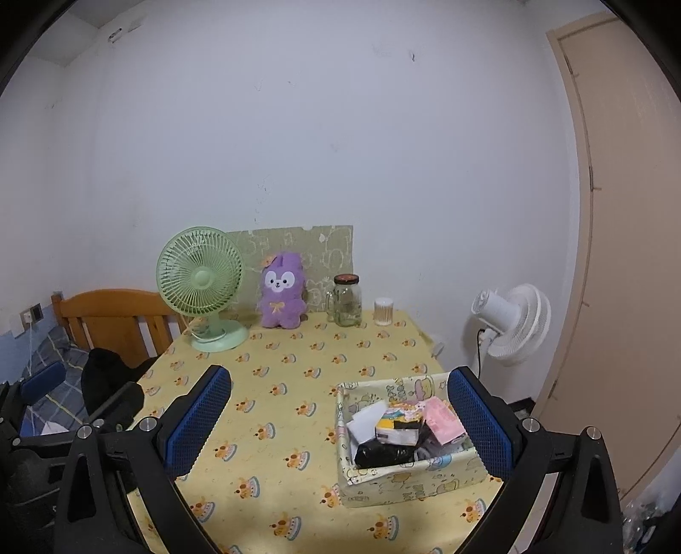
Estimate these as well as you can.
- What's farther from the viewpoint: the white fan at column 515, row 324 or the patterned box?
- the white fan
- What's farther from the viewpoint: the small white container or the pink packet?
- the small white container
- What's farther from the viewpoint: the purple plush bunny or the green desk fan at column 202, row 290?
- the purple plush bunny
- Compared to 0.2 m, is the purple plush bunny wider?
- no
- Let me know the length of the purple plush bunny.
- 0.228 m
